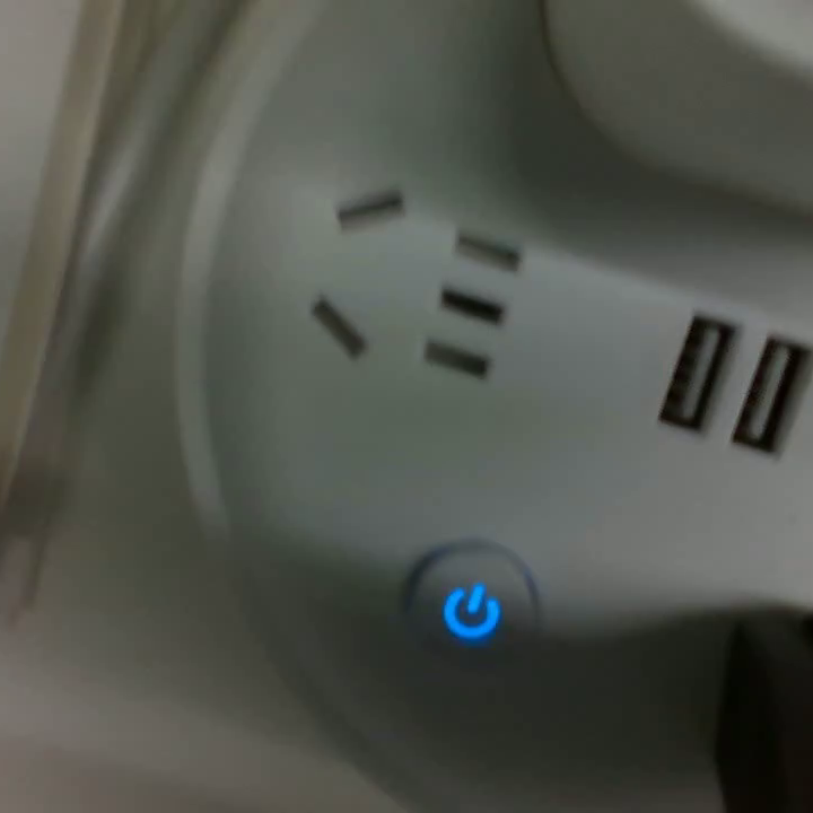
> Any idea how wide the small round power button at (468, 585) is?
15 mm
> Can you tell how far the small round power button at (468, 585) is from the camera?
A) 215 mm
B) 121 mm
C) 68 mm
B
